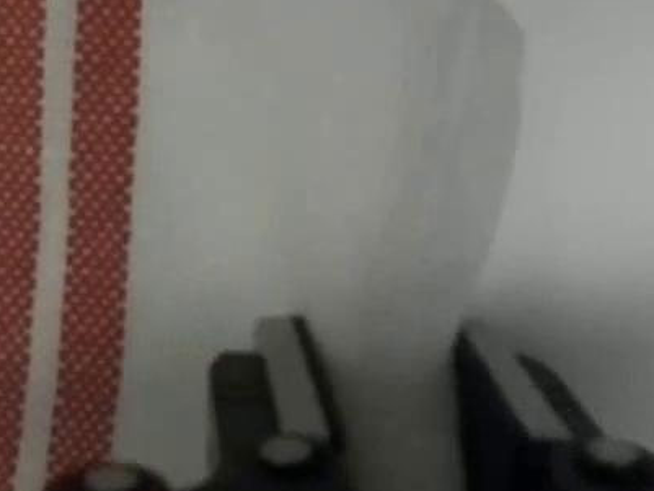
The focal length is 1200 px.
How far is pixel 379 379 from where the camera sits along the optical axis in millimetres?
185

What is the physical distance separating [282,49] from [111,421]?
0.214ft

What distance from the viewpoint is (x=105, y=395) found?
0.190 m

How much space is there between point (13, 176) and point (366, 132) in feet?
0.186

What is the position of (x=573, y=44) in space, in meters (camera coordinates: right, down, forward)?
(0.037, -0.030, 0.189)

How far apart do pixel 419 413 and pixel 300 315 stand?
23 mm

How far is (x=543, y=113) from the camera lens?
189 millimetres

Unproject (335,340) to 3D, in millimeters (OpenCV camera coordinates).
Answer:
(1, 15, 187)

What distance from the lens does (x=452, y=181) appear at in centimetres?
18.8

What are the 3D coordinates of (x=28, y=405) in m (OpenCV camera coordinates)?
(-0.049, 0.026, 0.191)

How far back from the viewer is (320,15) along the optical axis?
7.42 inches

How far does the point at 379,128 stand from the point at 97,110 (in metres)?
0.045

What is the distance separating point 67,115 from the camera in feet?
0.621

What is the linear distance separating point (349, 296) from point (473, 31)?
0.147ft

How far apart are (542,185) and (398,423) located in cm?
4.2

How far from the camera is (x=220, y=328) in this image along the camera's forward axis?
0.620 feet

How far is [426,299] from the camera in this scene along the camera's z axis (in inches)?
7.31

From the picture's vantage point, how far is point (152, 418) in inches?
7.48
